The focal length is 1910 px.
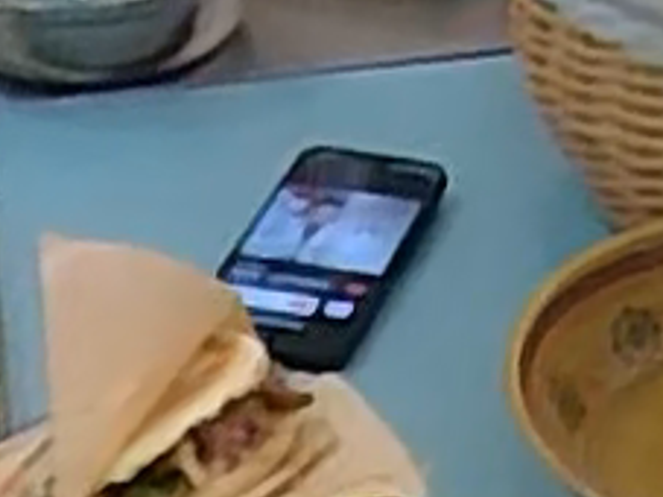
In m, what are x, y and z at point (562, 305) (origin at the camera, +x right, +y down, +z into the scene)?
(0.084, 0.021, 0.693)

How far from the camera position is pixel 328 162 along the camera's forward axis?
0.927m

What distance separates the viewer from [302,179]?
91.6 centimetres

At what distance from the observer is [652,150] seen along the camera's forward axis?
2.597 feet

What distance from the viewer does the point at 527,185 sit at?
0.919m

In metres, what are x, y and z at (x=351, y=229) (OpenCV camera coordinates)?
(0.009, -0.009, 0.878)

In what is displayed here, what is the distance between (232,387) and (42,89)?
42.3cm

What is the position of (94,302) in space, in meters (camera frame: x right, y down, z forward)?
(-0.079, 0.018, 0.660)

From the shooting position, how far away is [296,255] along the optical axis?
86.3cm

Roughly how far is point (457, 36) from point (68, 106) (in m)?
0.213

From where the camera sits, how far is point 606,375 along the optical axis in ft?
2.315

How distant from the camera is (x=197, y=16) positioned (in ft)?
3.384

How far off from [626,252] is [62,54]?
1.266 feet

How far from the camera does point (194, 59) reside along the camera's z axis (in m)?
1.067

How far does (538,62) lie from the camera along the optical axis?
0.854m

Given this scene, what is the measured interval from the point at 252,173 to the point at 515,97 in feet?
0.452
